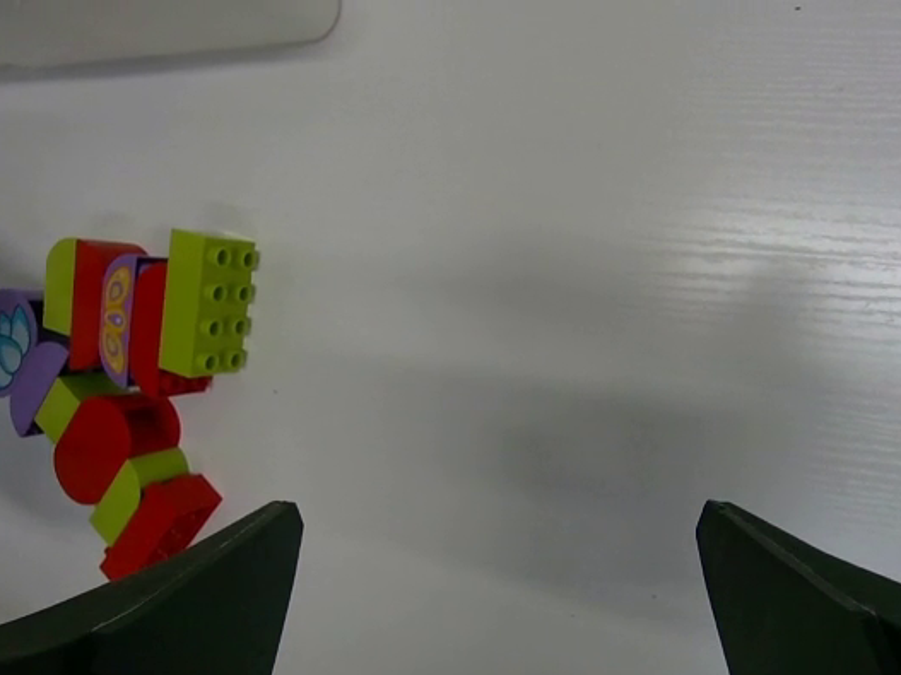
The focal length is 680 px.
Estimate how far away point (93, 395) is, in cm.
32.9
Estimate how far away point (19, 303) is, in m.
0.33
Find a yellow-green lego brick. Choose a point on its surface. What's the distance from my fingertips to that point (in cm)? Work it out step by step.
Where the fingertips would meet: at (497, 516), depth: about 14.9 cm
Yellow-green lego brick: at (211, 291), depth: about 29.4 cm
Ahead = object depth - fingertip depth = 29.4 - 14.9 = 14.5 cm
Right of the fingertips: about -12.8 cm
Down from the fingertips: about -7.7 cm
Straight-line distance = sqrt(ahead^2 + right^2 + down^2) = sqrt(14.5^2 + (-12.8)^2 + (-7.7)^2) = 20.8 cm
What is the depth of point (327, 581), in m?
0.33
